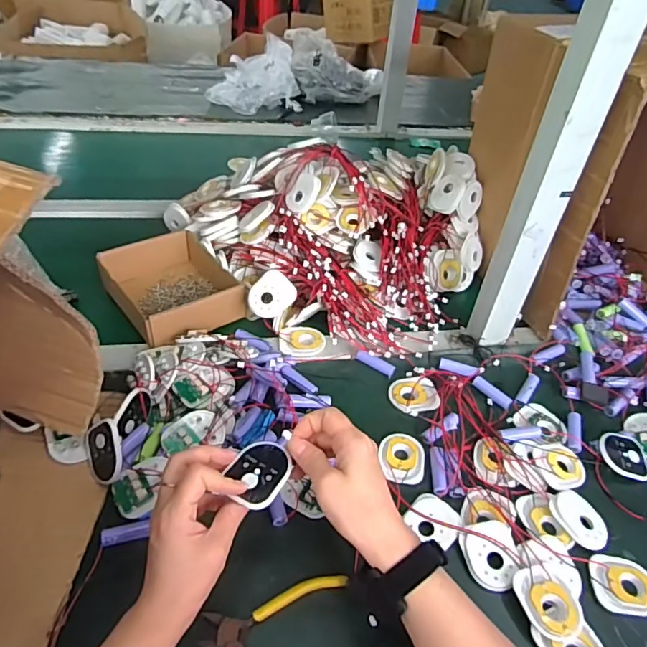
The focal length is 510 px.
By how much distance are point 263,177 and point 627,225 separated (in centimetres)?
56.9

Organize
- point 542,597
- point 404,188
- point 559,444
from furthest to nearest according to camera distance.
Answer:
point 404,188 → point 559,444 → point 542,597

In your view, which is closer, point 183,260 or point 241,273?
point 241,273

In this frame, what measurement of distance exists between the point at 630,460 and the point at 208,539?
17.47 inches

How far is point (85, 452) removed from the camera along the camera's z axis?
0.507 meters

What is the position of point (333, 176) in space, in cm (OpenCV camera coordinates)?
(1.5, -19.7, 68.9)

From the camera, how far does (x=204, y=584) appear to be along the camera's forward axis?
0.379 meters

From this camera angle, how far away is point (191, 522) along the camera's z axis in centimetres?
37.9

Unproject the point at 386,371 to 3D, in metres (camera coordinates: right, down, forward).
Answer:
(0.077, 0.059, 0.621)

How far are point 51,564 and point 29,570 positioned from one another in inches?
0.64

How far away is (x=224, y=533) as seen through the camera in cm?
39.3

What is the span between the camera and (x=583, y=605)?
0.430 metres

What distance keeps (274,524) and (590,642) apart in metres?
0.280

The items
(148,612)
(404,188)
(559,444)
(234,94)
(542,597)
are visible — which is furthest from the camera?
(234,94)

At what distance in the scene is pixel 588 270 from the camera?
743 millimetres

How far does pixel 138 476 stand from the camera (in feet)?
1.572

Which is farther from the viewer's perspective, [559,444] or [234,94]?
[234,94]

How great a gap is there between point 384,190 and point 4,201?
48.7 cm

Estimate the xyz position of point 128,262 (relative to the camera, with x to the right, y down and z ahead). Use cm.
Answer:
(-26.4, -8.2, 70.4)

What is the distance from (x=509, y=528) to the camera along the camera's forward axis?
1.562ft

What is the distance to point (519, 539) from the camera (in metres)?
0.469

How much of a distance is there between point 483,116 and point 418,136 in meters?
0.455

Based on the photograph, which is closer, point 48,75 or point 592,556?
point 592,556
